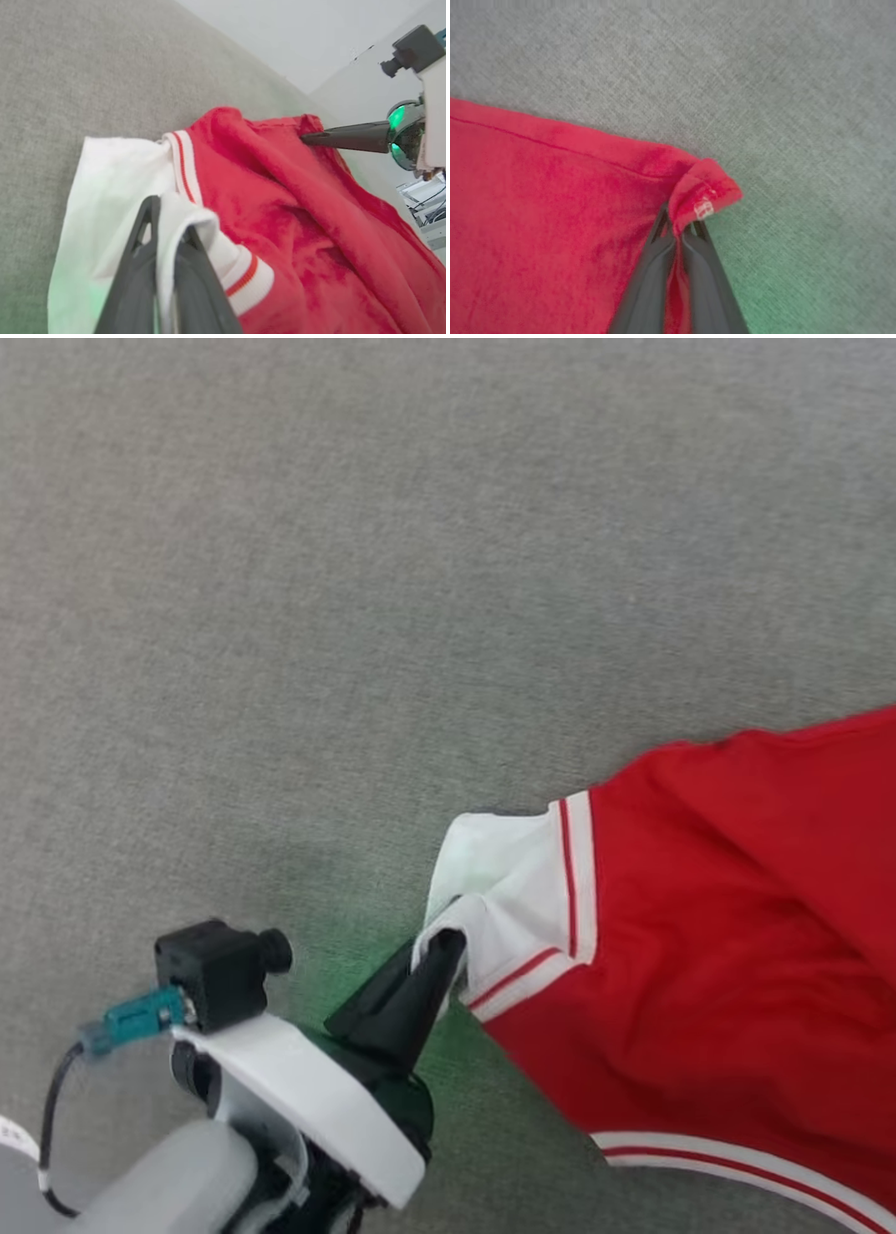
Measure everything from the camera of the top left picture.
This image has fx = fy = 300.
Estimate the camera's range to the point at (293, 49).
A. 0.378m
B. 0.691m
B.
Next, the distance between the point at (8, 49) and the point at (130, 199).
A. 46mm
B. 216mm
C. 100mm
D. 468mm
C.
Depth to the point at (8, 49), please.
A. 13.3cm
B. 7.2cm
A.
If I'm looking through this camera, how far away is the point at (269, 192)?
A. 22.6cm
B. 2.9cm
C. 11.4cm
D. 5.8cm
A.
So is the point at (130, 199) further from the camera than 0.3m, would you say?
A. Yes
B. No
B.
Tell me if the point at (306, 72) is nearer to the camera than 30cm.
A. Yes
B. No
B.
